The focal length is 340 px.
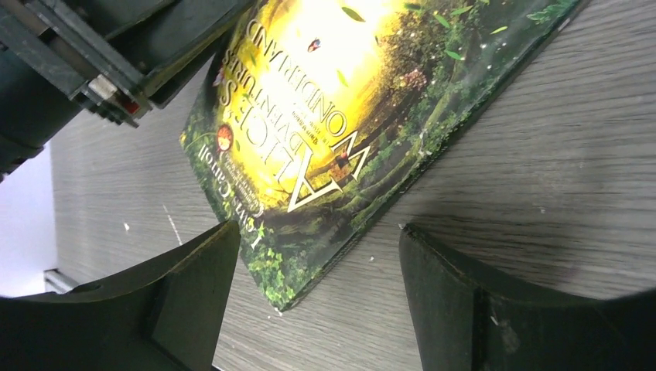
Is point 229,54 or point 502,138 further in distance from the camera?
point 229,54

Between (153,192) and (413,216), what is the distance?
0.262 meters

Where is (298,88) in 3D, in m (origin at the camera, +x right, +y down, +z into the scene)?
(-0.013, -0.051, 0.170)

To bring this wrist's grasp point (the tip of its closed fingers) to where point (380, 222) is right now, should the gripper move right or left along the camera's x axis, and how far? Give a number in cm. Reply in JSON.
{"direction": "right", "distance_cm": 3.0}

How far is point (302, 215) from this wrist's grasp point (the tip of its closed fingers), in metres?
0.028

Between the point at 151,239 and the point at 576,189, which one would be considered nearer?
the point at 576,189

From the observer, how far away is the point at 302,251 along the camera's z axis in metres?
0.178

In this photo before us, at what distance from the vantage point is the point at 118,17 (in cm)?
14.9

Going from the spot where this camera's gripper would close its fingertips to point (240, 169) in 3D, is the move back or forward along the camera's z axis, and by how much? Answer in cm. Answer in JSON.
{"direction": "forward", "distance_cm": 5.4}

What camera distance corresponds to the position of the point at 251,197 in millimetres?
198

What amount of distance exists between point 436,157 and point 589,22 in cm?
6.5

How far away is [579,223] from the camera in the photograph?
11.1 centimetres

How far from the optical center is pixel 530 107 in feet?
0.389

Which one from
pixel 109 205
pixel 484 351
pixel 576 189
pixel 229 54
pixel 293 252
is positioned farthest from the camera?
pixel 109 205

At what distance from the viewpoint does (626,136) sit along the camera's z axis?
102 millimetres

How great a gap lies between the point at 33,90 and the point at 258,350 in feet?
0.630

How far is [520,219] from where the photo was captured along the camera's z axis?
0.122 meters

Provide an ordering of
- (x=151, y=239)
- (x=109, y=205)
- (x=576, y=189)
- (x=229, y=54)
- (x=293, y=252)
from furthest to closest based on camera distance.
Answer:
(x=109, y=205)
(x=151, y=239)
(x=229, y=54)
(x=293, y=252)
(x=576, y=189)

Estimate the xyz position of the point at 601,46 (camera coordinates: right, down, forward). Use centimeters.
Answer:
(8.8, -4.5, 10.5)

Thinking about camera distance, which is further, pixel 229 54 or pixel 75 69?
pixel 229 54

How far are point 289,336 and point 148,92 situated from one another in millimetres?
157

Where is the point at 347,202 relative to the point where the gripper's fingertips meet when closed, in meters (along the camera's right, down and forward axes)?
(0.014, -0.012, 0.009)

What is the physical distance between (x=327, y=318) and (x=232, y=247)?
7.7 cm

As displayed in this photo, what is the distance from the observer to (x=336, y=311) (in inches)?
7.10

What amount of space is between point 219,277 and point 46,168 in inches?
25.54

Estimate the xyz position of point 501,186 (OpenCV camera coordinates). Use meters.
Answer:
(0.067, -0.001, 0.126)

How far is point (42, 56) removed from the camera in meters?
0.134
